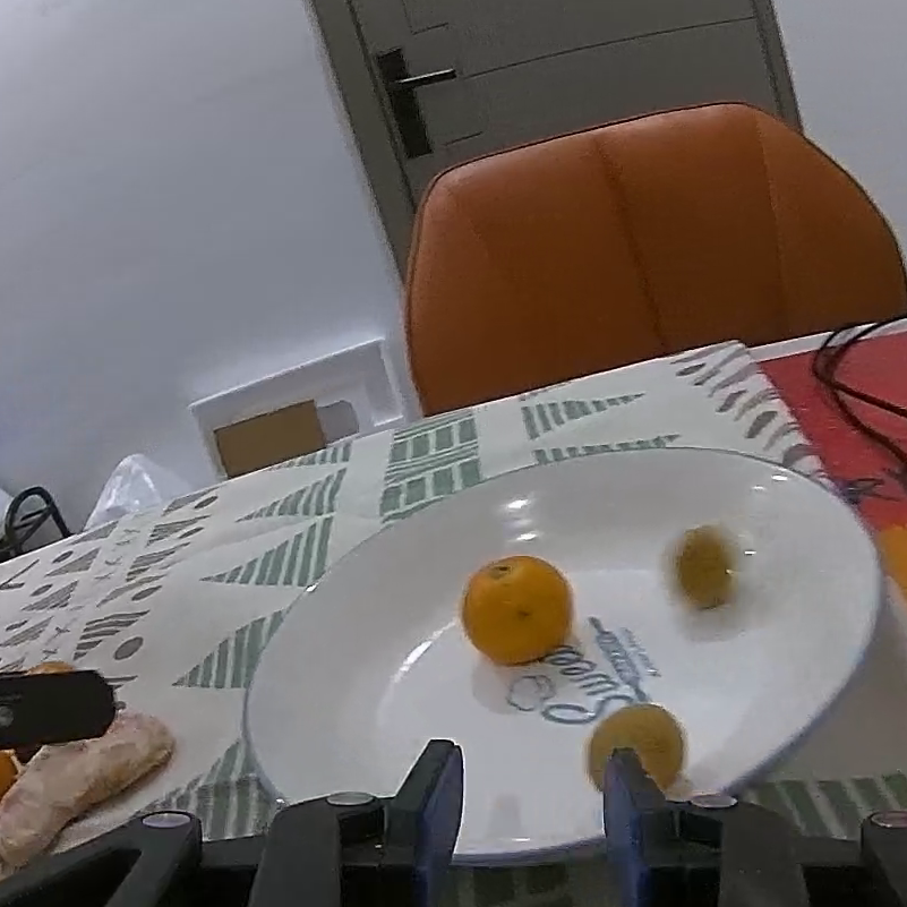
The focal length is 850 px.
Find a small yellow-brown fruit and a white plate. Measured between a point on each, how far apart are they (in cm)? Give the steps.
Small yellow-brown fruit: at (662, 741), depth ~ 21.7 cm
White plate: at (367, 669), depth ~ 30.1 cm
Offset across the image ~ 9.4 cm
Depth offset = 30.1 - 21.7 = 8.4 cm
Distance = sqrt(offset across the image**2 + depth offset**2) = sqrt(9.4**2 + 8.4**2) = 12.6 cm
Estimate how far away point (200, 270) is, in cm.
162.6
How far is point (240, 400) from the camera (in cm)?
173.0
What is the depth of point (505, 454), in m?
0.458
